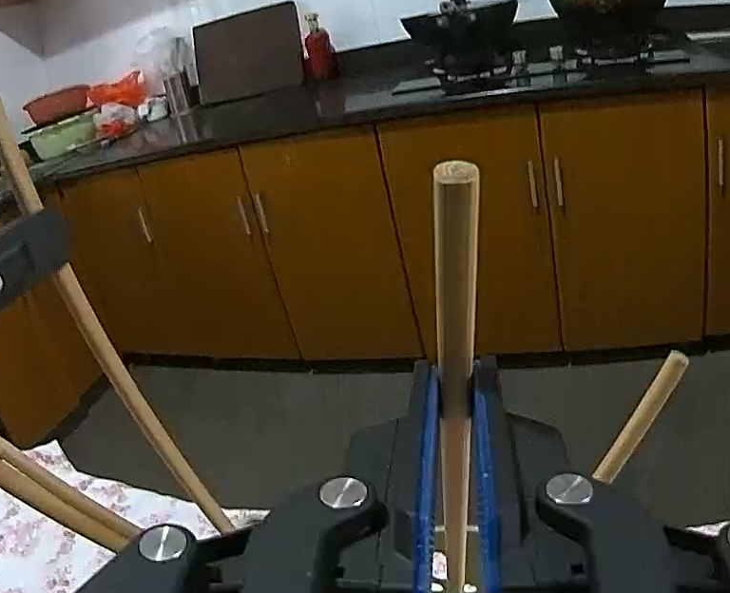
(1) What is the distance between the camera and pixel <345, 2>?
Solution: roughly 174.8 centimetres
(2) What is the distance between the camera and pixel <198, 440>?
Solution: roughly 162.2 centimetres
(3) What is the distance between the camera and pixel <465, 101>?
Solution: roughly 124.0 centimetres
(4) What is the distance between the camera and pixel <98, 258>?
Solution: roughly 186.1 centimetres
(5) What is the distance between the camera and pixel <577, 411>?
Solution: roughly 137.2 centimetres
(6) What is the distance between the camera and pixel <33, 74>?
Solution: roughly 222.3 centimetres
